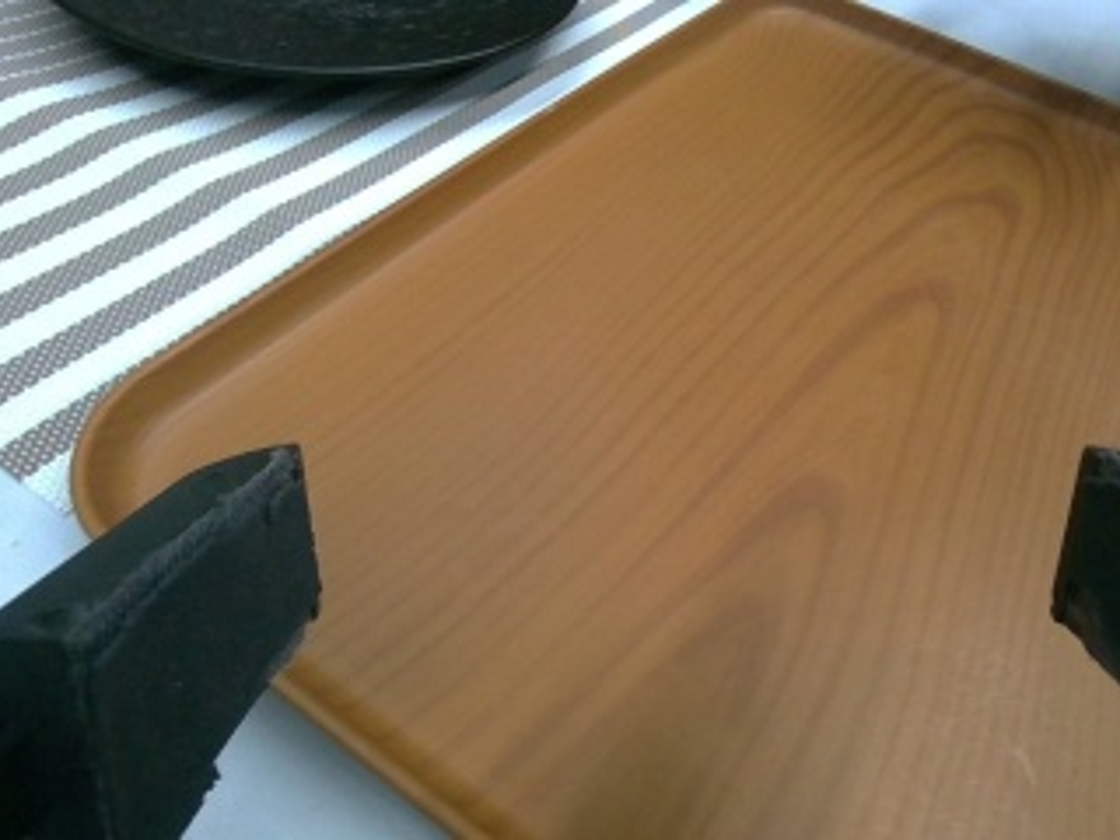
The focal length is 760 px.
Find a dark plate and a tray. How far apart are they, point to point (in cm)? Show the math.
Dark plate: at (330, 40), depth ≈ 28.2 cm
Tray: at (694, 379), depth ≈ 20.9 cm
Difference across the image ≈ 18.3 cm
Depth difference = 28.2 - 20.9 = 7.3 cm
Straight-line distance = √(difference across the image² + depth difference²) = √(18.3² + 7.3²) = 19.7 cm
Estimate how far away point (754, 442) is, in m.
0.20
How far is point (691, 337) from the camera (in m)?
0.22
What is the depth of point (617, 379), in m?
0.20
